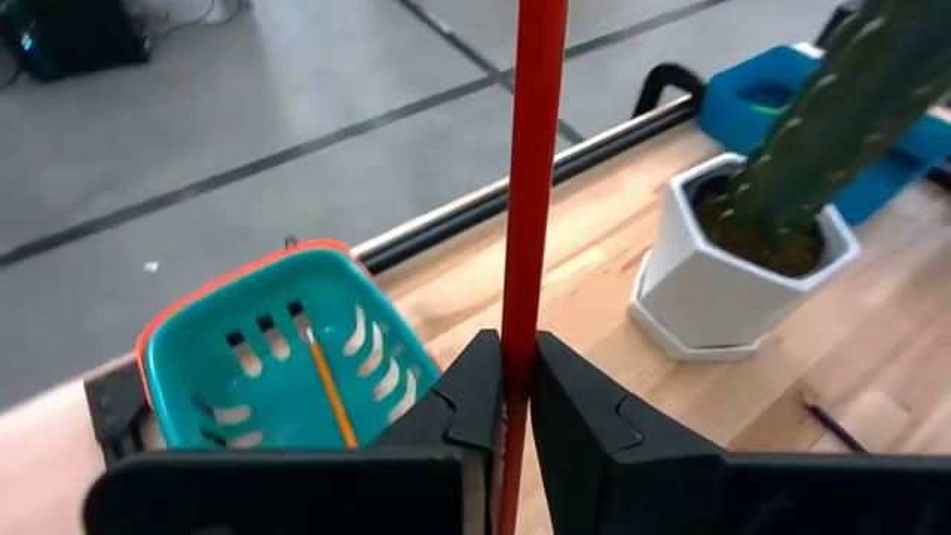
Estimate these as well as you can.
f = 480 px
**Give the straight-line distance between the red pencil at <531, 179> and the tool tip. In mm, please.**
about 45 mm

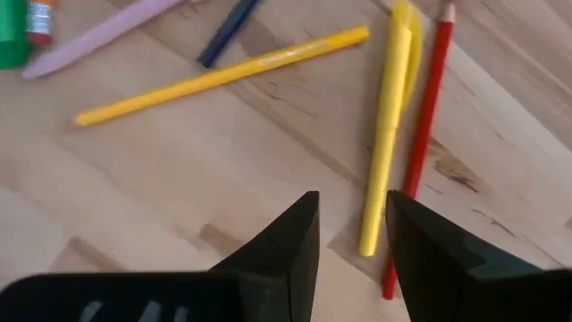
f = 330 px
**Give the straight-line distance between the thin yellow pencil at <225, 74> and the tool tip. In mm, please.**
about 102 mm

